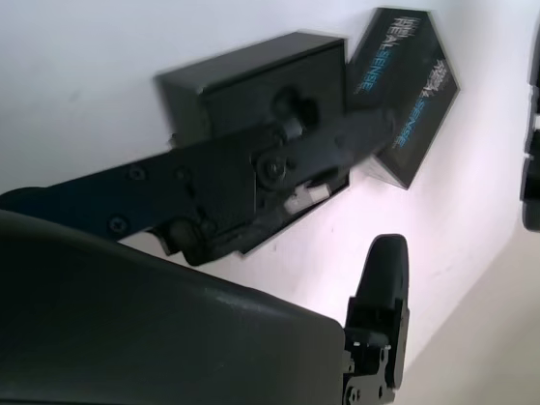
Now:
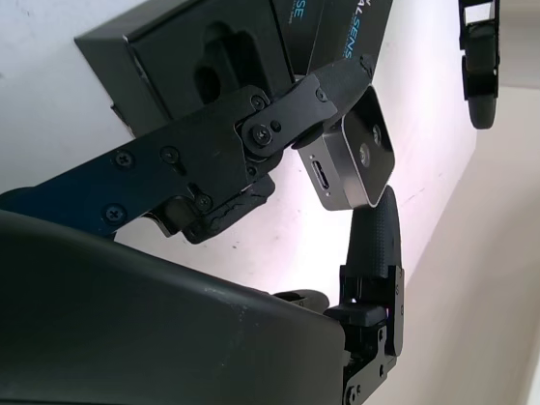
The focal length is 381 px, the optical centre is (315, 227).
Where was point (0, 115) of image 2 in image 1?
[68, 132]
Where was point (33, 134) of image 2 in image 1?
[92, 153]
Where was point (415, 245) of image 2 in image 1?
[431, 322]
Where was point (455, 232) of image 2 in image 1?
[474, 315]
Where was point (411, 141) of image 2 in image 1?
[448, 219]
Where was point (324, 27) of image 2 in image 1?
[388, 104]
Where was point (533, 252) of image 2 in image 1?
out of view
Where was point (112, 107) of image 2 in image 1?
[171, 141]
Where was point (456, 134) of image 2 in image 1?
[494, 220]
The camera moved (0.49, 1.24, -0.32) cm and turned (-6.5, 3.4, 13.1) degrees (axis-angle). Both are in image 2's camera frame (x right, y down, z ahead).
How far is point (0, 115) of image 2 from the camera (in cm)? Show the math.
Match in image 1: (68, 132)
Lens distortion: small
Without the rotation = (68, 132) rotated by (6.5, -3.4, -13.1) degrees = (6, 146)
Shift in y = 146 - 115 = 31 px
Pixels from centre = 146 - 227 = -81 px
Depth = (focal length · move down - pixels from centre · move ahead) / shift = (381 · 1.24 - (-81) · (-0.32)) / 31 = (472.44 - 25.92) / 31 = 446.52 / 31 = 14.4 cm
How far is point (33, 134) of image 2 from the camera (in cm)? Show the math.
Match in image 1: (92, 153)
Lens distortion: small
Without the rotation = (92, 153) rotated by (6.5, -3.4, -13.1) degrees = (38, 163)
Shift in y = 163 - 134 = 29 px
Pixels from centre = 163 - 227 = -64 px
Depth = (focal length · move down - pixels from centre · move ahead) / shift = (381 · 1.24 - (-64) · (-0.32)) / 29 = (472.44 - 20.48) / 29 = 451.96 / 29 = 15.6 cm
